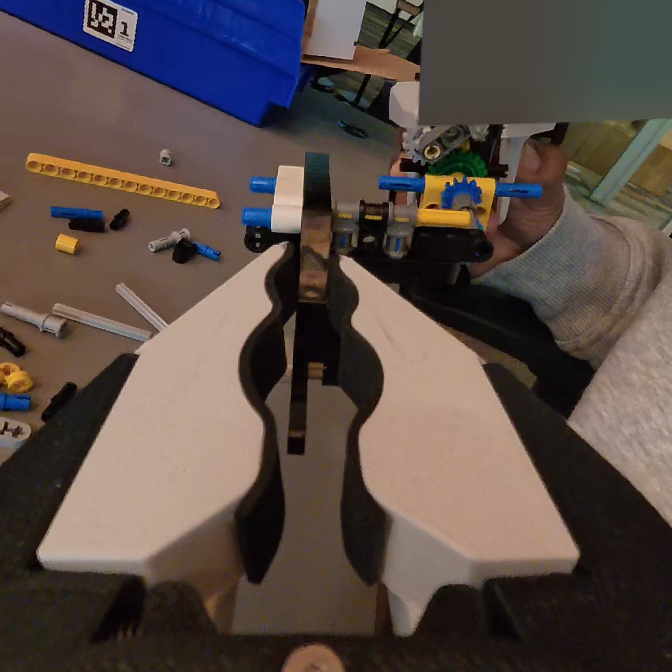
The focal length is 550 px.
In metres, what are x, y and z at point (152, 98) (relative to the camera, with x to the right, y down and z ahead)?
(-0.140, -0.183, 0.408)

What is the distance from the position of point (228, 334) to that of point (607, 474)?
0.209ft

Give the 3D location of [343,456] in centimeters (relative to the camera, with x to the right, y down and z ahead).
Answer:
(0.3, 4.8, 22.9)

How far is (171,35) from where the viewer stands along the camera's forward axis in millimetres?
403

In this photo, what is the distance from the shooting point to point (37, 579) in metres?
0.06

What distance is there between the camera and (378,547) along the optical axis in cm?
7.5

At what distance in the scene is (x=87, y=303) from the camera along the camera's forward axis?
230 millimetres

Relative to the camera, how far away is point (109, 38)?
1.356 feet

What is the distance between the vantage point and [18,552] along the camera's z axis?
65 mm

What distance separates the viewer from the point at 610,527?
0.231 feet

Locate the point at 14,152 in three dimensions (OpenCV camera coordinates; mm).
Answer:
(-173, -100, 286)

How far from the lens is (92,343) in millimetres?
216

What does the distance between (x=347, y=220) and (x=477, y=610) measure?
0.364 feet

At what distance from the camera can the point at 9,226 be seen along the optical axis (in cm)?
24.4
